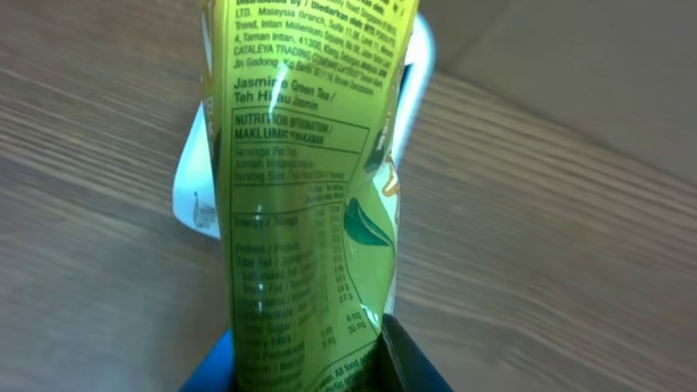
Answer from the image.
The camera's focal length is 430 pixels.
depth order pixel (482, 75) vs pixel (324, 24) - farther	pixel (482, 75)
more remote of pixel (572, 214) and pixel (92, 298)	pixel (572, 214)
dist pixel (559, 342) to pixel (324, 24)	27 cm
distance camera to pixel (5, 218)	20 cm
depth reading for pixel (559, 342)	27 cm
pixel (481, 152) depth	29 cm
